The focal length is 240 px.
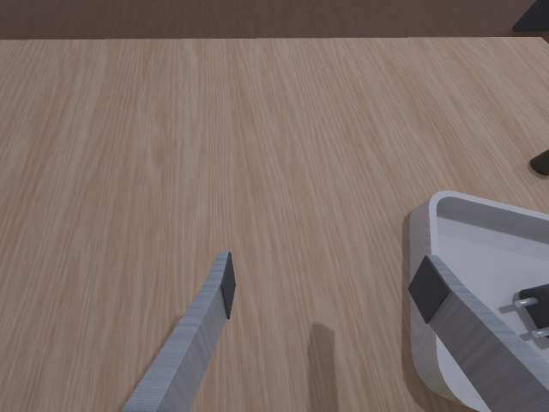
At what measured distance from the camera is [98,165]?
20.8 centimetres

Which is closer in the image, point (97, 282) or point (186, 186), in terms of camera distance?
point (97, 282)

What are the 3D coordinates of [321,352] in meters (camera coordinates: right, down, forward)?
(0.031, 0.098, 0.158)

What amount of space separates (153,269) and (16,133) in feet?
0.621

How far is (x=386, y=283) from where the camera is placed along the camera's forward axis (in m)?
0.181

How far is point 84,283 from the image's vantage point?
166mm

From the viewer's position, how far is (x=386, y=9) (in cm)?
176.4

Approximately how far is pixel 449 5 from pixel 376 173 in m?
2.595

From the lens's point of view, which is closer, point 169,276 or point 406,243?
point 169,276

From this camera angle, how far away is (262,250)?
0.185 m

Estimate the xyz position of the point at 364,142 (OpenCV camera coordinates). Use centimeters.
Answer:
(9.3, -6.5, 24.2)

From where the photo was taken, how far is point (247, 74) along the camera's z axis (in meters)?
0.275

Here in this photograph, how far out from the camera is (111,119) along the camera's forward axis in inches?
9.08

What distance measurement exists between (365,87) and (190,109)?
7.99 inches

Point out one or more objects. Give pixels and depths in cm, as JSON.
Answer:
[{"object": "tray", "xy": [486, 266], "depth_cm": 19.0}]

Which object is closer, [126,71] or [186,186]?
[186,186]

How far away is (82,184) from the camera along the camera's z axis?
0.199 m

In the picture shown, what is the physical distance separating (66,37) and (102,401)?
194.8 centimetres
